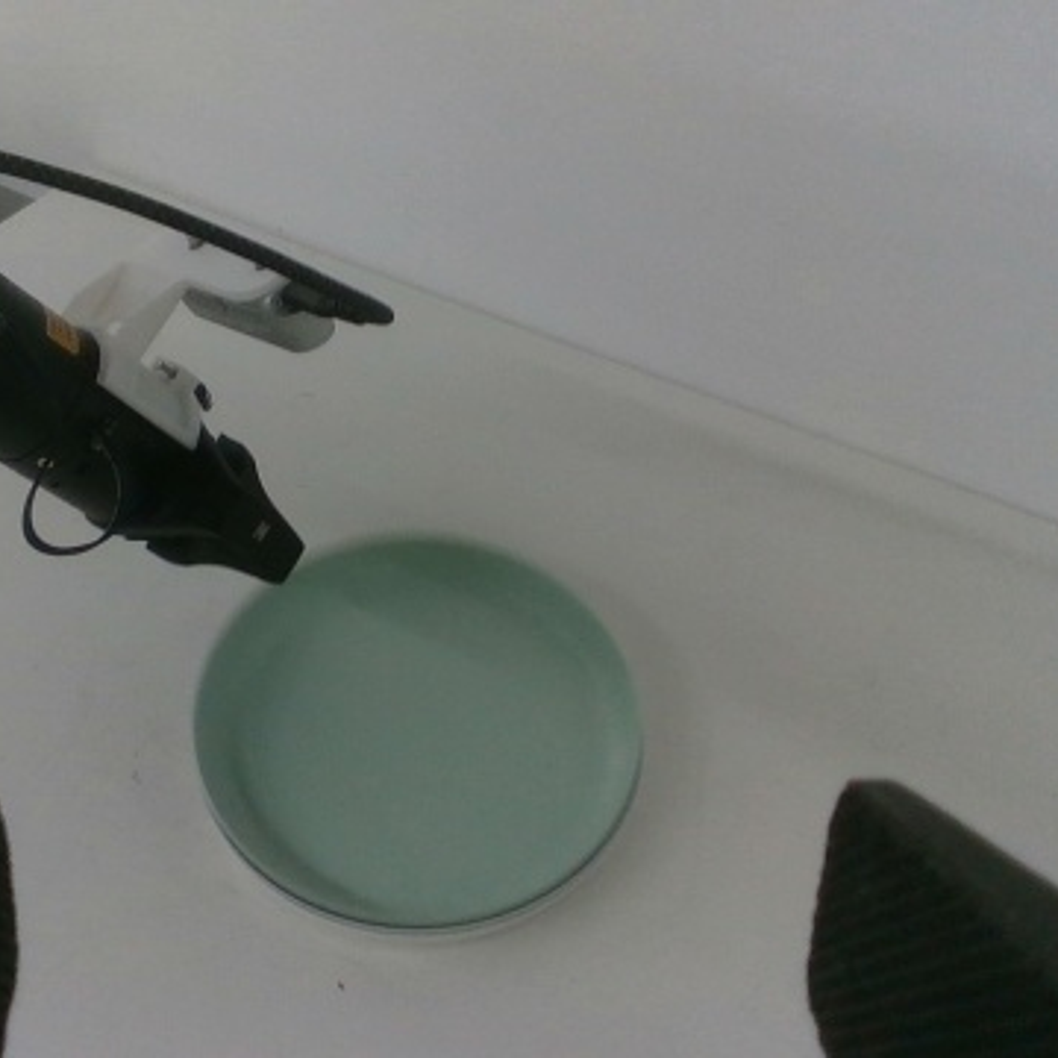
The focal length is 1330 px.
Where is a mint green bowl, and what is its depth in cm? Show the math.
Location: (418, 739)
Endpoints: (210, 793), (627, 679)
Span in the image = √((627 - 210)² + (793 - 679)²) = 432 px
Actual span ≈ 18.5 cm
Distance = focal length · actual span / span in the image = 1330 · 18.5 / 432 = 57.0 cm
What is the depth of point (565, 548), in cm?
65.5
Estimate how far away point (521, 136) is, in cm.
69.9
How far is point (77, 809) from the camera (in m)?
0.567
